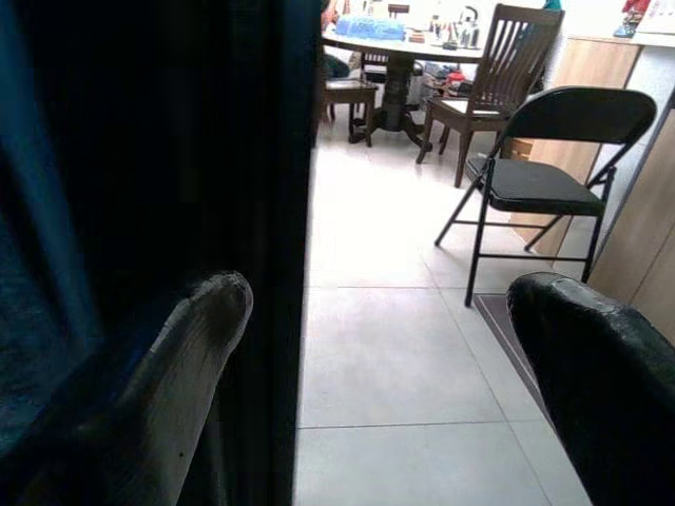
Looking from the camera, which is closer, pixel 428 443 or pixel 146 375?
pixel 146 375

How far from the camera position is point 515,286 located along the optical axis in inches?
4.02

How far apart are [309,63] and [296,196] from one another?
0.04 metres

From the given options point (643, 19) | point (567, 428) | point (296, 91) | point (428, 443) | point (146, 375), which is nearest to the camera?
point (146, 375)

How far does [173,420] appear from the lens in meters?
0.07

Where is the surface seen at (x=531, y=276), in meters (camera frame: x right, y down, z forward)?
(0.044, 0.006, 0.096)

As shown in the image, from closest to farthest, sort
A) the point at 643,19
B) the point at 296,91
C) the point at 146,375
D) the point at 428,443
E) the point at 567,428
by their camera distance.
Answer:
the point at 146,375
the point at 567,428
the point at 296,91
the point at 428,443
the point at 643,19

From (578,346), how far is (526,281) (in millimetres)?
22

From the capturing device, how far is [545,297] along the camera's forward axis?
87 mm

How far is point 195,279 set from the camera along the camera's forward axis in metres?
0.09

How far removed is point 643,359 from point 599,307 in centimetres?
1.2

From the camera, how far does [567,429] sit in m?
0.08

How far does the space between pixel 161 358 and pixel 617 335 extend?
0.07 metres

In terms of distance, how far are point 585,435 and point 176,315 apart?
0.247 ft

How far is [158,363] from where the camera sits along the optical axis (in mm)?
64

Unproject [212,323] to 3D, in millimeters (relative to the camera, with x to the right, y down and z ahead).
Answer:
(-25, 14, 84)

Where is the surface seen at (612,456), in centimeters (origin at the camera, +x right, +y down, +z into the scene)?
(4.5, 3.4, 7.0)

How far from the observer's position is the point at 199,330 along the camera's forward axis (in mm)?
77

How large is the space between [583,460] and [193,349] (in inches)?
2.88

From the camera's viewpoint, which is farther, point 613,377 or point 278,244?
point 278,244

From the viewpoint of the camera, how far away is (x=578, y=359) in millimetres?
77

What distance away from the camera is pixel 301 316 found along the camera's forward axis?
0.609 ft
